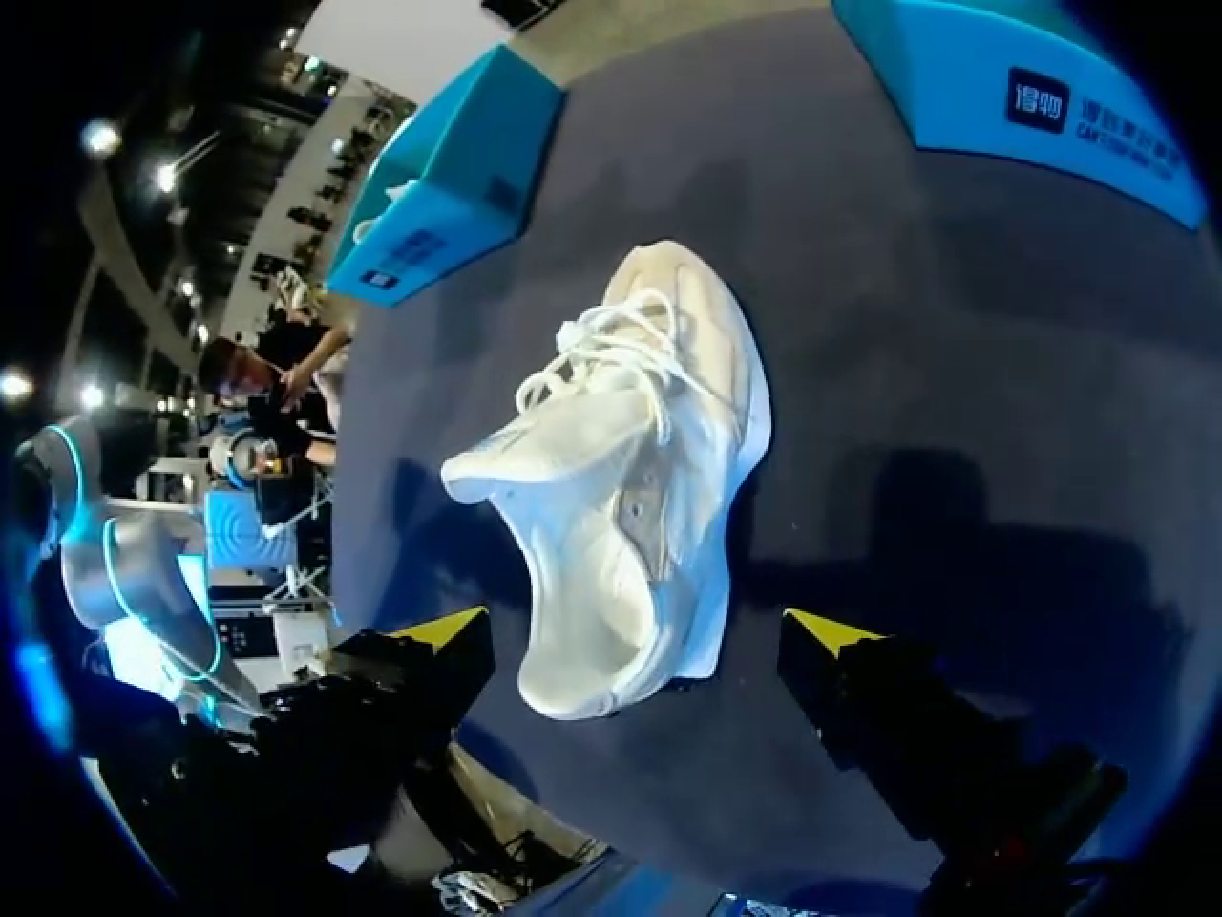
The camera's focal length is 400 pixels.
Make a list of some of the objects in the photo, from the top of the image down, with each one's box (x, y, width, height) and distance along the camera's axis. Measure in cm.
blue box: [327, 48, 236, 258]; 29.9 cm
white sneaker: [441, 241, 330, 479]; 15.3 cm

